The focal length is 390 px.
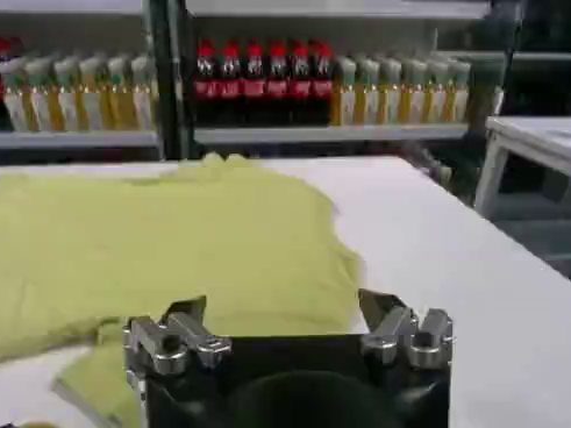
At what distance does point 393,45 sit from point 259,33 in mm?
406

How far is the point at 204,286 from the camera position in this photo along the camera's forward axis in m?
0.333

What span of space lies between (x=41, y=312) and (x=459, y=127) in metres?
1.242

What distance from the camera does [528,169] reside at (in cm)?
217.8

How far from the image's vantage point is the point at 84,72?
994 mm

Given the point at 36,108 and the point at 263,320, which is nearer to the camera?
the point at 263,320

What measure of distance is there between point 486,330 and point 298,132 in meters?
0.867

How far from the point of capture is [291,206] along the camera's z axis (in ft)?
1.532

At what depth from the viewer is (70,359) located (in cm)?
25.9

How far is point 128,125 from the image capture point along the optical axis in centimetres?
104.9

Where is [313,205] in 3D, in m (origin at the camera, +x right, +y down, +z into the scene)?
(0.034, -0.010, 0.469)

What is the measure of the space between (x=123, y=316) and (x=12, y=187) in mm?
319

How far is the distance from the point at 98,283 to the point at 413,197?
379 millimetres

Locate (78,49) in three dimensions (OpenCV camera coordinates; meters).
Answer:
(-0.590, -0.468, 1.082)

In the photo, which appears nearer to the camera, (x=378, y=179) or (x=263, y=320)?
(x=263, y=320)

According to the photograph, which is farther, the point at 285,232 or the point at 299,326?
the point at 285,232

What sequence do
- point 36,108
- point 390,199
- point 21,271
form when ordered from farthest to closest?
point 36,108, point 390,199, point 21,271

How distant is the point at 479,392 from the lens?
0.816 feet

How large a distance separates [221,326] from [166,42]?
0.918 m

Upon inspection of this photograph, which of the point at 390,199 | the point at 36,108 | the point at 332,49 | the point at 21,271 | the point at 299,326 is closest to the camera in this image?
the point at 299,326

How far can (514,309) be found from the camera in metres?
0.321

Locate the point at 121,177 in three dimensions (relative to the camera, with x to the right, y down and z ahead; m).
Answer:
(-0.226, -0.050, 0.524)

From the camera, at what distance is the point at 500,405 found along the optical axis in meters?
0.242
